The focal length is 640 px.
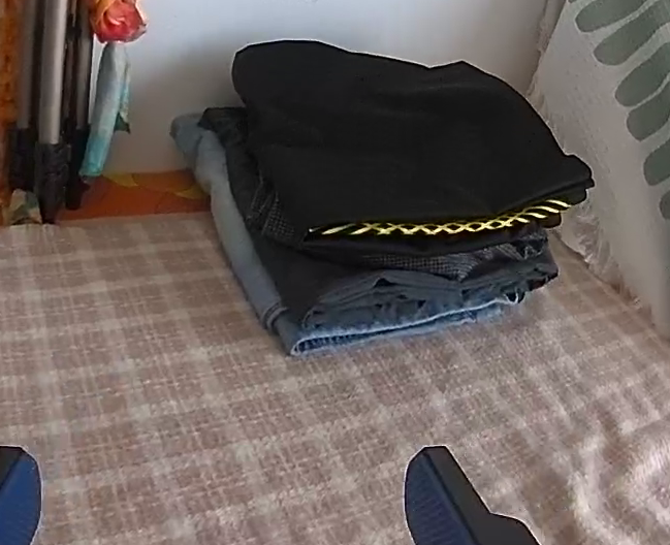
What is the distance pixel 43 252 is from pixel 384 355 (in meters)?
0.263

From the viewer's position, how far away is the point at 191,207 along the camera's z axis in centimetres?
55.3

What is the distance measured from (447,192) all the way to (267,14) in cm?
25.2

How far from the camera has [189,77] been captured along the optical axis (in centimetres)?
55.2

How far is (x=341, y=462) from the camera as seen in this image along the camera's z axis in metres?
0.355

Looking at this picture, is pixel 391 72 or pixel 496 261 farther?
pixel 391 72

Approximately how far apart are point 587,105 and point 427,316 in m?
0.347

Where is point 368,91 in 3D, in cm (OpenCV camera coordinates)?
(3.1, -15.1, 51.9)

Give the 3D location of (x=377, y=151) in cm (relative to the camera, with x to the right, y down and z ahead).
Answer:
(3.3, -8.9, 46.5)

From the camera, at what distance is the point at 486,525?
8.6 cm

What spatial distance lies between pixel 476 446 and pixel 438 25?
45.8 cm

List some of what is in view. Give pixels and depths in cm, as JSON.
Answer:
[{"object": "denim", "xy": [340, 316], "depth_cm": 42.0}, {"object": "checked bed cover", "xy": [133, 388], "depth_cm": 35.8}, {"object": "folded tripod", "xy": [56, 37], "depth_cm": 39.9}]

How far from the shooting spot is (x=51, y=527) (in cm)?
26.7

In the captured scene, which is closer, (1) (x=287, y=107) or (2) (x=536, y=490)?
(2) (x=536, y=490)

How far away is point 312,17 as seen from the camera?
22.64 inches

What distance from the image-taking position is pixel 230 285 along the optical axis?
1.528 ft

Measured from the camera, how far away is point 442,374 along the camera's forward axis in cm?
44.4

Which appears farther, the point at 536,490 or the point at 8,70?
the point at 8,70
